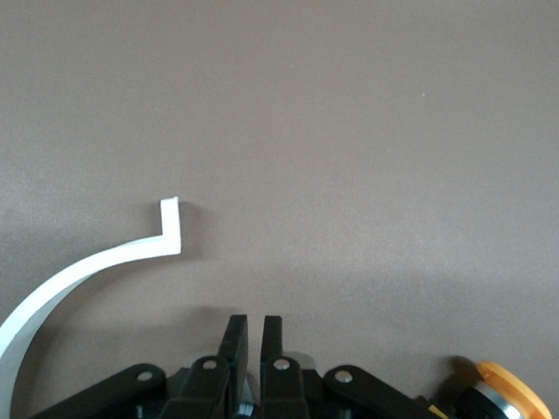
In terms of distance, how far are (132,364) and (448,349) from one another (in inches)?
6.66

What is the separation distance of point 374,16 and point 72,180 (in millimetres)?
196

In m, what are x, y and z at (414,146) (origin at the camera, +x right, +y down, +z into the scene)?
(0.080, -0.037, 0.219)

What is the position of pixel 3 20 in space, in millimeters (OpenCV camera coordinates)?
(-139, -95, 185)

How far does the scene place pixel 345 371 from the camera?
0.111 meters

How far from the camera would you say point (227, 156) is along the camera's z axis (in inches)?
7.75

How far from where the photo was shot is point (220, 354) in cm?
12.7

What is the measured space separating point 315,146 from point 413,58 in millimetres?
87

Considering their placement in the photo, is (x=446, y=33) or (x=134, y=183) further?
(x=446, y=33)

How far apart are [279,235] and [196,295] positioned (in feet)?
0.173

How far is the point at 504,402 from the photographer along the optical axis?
18.0cm

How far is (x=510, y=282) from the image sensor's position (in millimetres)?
220

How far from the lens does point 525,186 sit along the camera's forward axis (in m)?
0.230

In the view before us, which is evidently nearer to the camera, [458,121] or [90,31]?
[90,31]

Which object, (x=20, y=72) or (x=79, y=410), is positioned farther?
(x=20, y=72)

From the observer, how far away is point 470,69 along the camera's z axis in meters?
0.233

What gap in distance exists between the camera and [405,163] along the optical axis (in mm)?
216

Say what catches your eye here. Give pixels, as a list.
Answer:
- capacitor (245, 412)
